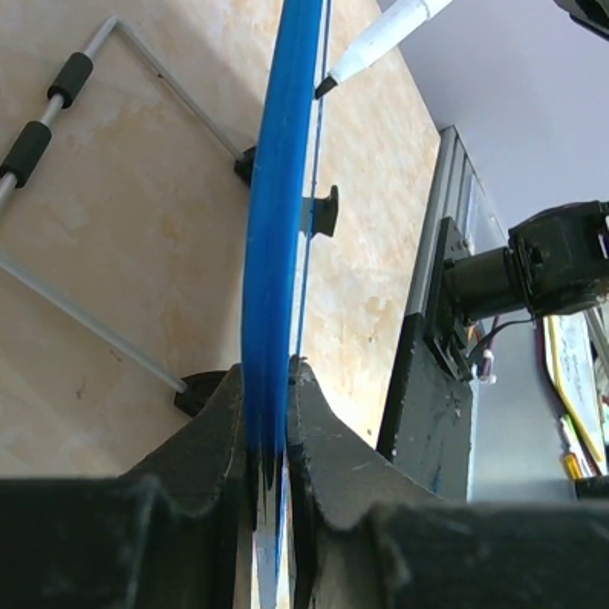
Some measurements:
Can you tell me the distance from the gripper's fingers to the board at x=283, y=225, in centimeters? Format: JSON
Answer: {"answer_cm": 7.3}
